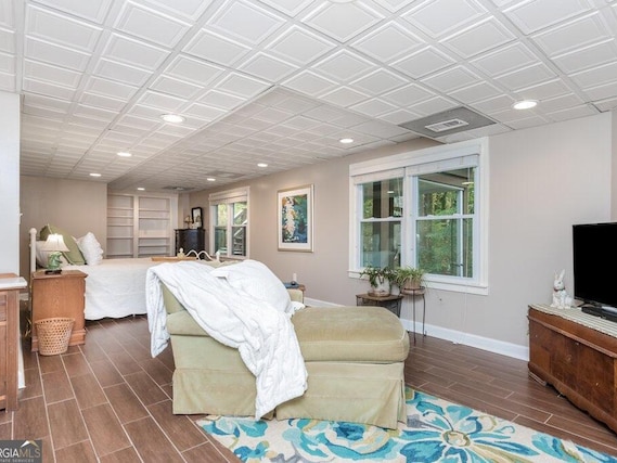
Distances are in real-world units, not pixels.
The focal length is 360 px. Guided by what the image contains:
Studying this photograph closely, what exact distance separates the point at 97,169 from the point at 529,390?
21.3 feet

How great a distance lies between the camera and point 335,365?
2.18 m

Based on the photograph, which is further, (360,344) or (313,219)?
(313,219)

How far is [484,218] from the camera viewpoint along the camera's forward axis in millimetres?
3611

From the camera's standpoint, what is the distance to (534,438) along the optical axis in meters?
1.98

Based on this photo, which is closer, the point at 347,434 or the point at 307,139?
the point at 347,434

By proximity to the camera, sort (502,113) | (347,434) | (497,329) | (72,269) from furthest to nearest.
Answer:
(72,269), (497,329), (502,113), (347,434)

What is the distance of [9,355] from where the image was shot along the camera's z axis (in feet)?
7.67

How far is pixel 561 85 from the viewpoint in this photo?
2.38m

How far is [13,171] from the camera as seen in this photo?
277 cm

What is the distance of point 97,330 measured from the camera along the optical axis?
4.37 m

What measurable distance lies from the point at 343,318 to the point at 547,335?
1.59 metres

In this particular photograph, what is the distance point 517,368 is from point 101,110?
14.0ft

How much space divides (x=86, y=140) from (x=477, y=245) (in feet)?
14.8

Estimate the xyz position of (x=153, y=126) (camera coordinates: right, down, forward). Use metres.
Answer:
(-1.53, -1.04, 3.60)

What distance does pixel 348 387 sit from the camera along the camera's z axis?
7.07 feet

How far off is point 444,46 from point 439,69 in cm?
29

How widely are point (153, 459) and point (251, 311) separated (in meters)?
0.86

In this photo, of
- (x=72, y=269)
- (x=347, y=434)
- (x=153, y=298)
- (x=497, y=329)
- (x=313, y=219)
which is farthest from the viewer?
(x=313, y=219)

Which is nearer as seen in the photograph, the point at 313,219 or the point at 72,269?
the point at 72,269

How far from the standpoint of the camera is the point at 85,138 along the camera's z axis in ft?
13.4

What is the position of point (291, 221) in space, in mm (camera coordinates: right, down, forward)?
(-281, -162, 5958)

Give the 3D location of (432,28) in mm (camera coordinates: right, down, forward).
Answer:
(634, -1038, 1814)
